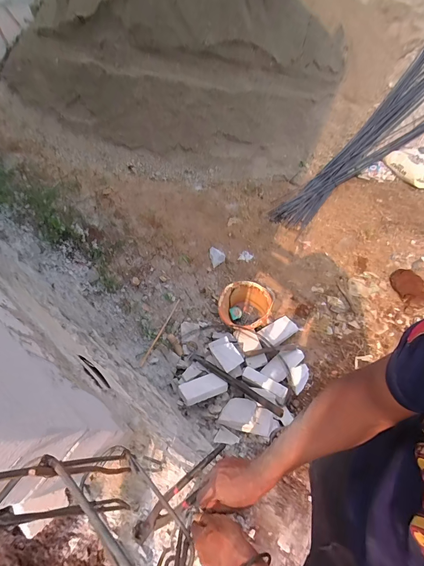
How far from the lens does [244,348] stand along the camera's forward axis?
1.400 m

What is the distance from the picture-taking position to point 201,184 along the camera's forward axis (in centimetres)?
212.1

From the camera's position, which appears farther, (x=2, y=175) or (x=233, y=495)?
(x=2, y=175)

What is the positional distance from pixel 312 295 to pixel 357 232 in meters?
0.508

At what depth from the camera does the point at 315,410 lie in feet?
1.363

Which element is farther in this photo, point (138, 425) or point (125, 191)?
point (125, 191)

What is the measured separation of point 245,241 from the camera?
5.817 ft

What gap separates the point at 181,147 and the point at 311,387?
1860 millimetres

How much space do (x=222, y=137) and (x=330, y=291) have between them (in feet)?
4.504

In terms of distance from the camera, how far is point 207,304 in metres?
1.615

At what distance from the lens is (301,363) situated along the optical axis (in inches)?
53.88

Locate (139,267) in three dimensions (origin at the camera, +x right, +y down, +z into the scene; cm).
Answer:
(-44.3, -9.2, 173.9)

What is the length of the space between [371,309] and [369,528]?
1341 mm

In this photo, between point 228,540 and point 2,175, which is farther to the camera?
point 2,175

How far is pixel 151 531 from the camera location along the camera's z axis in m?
0.525

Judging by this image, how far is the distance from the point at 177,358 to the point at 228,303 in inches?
14.73

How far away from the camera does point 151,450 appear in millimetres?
589

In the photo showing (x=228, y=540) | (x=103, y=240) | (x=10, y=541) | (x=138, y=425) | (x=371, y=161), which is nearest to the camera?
(x=228, y=540)

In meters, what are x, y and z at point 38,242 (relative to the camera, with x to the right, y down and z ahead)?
(-1.136, -0.263, 1.877)

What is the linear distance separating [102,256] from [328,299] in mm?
1355

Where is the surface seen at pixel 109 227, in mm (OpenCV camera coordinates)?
(-660, -358, 1847)

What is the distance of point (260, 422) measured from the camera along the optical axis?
3.833ft

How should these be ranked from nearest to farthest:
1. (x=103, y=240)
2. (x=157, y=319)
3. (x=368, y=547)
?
(x=368, y=547) → (x=157, y=319) → (x=103, y=240)
